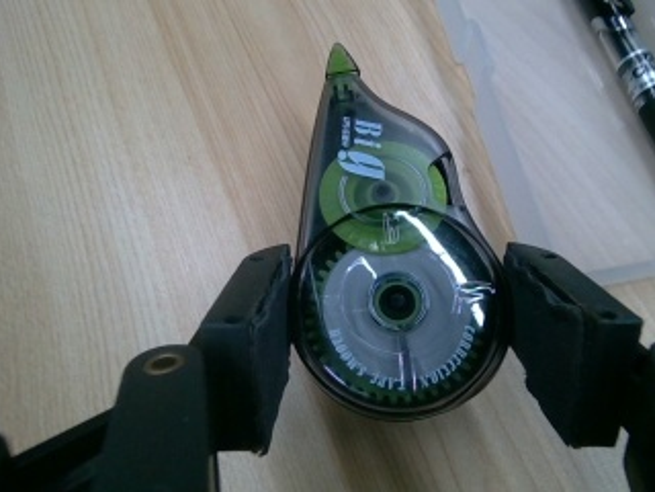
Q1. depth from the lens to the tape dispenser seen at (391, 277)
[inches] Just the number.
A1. 3.4

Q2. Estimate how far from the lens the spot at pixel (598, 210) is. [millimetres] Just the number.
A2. 140

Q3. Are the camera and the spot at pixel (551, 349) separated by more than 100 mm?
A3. nope

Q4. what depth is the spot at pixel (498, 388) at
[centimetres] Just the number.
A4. 12.2

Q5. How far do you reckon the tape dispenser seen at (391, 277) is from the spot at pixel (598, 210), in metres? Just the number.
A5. 0.096

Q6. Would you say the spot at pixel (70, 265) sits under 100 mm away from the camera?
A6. nope

